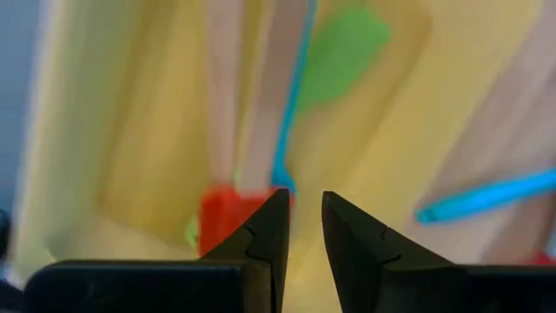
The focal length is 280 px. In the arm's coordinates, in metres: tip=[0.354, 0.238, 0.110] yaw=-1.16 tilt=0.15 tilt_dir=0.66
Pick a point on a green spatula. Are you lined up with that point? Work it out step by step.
Green spatula: at (348, 52)
Spot straight below the gripper: (299, 158)
Offset right in the picture ≈ 0.031 m
Offset up in the picture ≈ 0.072 m
Picture right, in the arm's axes = (cos(yaw), sin(yaw)) = (cos(-1.16), sin(-1.16)) = (0.399, -0.917)
Picture up, in the arm's axes = (-sin(yaw), cos(yaw)) = (0.917, 0.399)
Move = offset right × picture right + offset up × picture up = 0.031 × (0.399, -0.917) + 0.072 × (0.917, 0.399) = (0.078, 0.000) m
Target = tip + move = (0.354, 0.238) + (0.078, 0.000) = (0.432, 0.238) m
Length of the move = √(0.078² + 0.000²) = 0.078 m
Lined up (within 0.02 m)? 0.078 ≥ 0.02, so no
